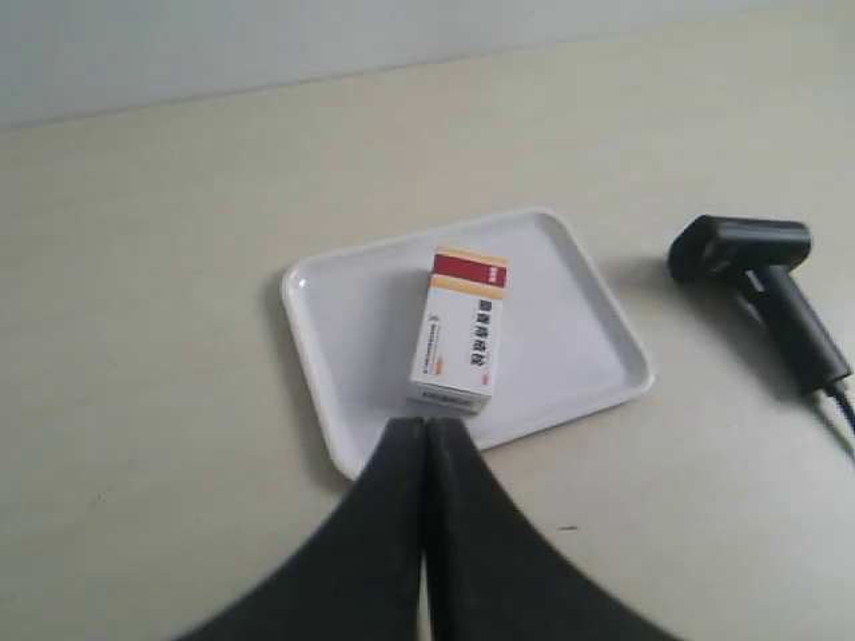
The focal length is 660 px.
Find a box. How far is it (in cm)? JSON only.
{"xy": [456, 361], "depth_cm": 46.7}
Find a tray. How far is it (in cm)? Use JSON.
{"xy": [575, 361], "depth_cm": 51.6}
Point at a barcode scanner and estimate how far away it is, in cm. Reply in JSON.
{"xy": [750, 254], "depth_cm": 53.9}
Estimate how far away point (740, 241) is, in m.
0.53
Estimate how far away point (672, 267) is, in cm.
57.7
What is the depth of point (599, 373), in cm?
51.3
